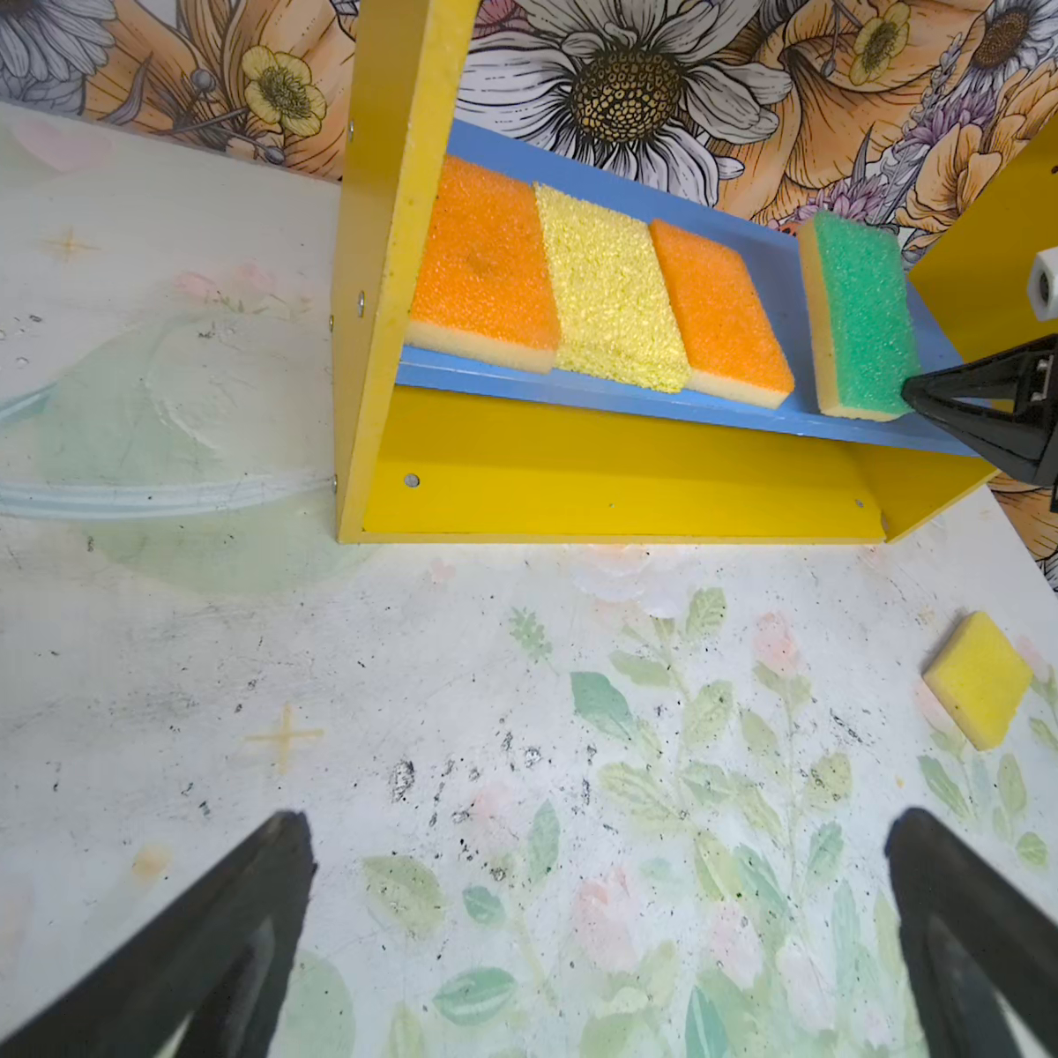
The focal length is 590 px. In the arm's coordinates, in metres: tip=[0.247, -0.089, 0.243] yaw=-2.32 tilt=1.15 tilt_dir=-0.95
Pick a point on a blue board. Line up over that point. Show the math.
Blue board: pixel (694, 408)
Spot straight below the gripper: (385, 939)
Offset right in the picture ≈ 0.098 m
Offset up in the picture ≈ 0.219 m
Picture right, in the arm's axes = (cos(yaw), sin(yaw)) = (cos(-2.32), sin(-2.32)) = (-0.681, -0.732)
Picture up, in the arm's axes = (-sin(yaw), cos(yaw)) = (0.732, -0.681)
Move = offset right × picture right + offset up × picture up = 0.098 × (-0.681, -0.732) + 0.219 × (0.732, -0.681) = (0.094, -0.221) m
Target = tip + move = (0.247, -0.089) + (0.094, -0.221) = (0.341, -0.310) m
Distance to move = √(0.094² + (-0.221)²) = 0.240 m
Already lined up (within 0.02 m)? 0.240 ≥ 0.02, so no
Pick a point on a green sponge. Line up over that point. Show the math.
Green sponge: pixel (864, 320)
Spot straight below the gripper: (385, 939)
Offset right in the picture ≈ 0.194 m
Offset up in the picture ≈ 0.283 m
Picture right, in the arm's axes = (cos(yaw), sin(yaw)) = (cos(-2.32), sin(-2.32)) = (-0.681, -0.732)
Picture up, in the arm's axes = (-sin(yaw), cos(yaw)) = (0.732, -0.681)
Move = offset right × picture right + offset up × picture up = 0.194 × (-0.681, -0.732) + 0.283 × (0.732, -0.681) = (0.075, -0.335) m
Target = tip + move = (0.247, -0.089) + (0.075, -0.335) = (0.322, -0.424) m
Distance to move = √(0.075² + (-0.335)²) = 0.343 m
Already lined up (within 0.02 m)? 0.343 ≥ 0.02, so no
